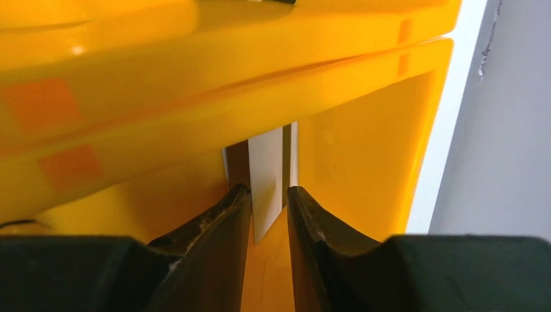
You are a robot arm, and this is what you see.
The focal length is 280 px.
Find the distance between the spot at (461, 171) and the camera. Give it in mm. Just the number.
421
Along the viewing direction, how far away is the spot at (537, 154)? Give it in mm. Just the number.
340
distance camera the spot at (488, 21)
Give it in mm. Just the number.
314
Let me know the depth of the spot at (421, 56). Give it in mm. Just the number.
95
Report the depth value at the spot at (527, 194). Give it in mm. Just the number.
364
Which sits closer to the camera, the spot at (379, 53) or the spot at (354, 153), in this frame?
spot at (379, 53)
